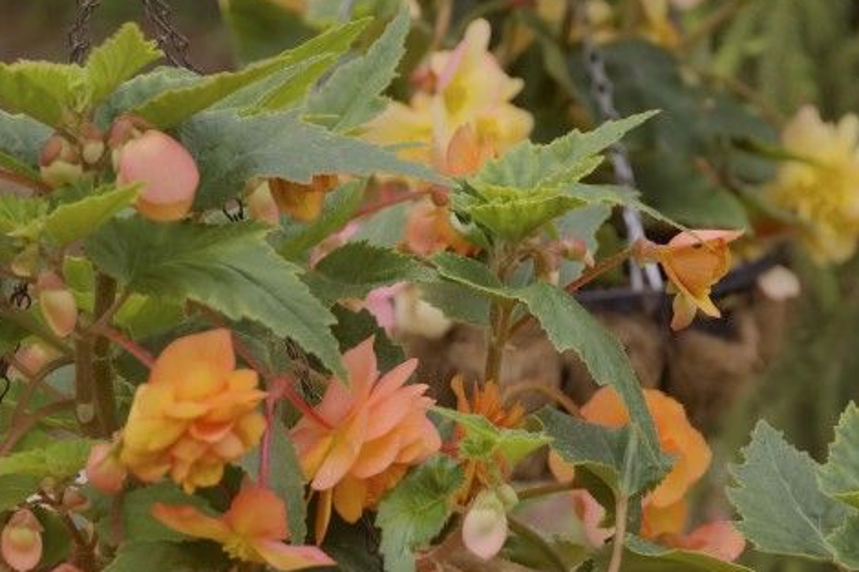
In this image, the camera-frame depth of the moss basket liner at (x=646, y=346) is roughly 181.7 centimetres.
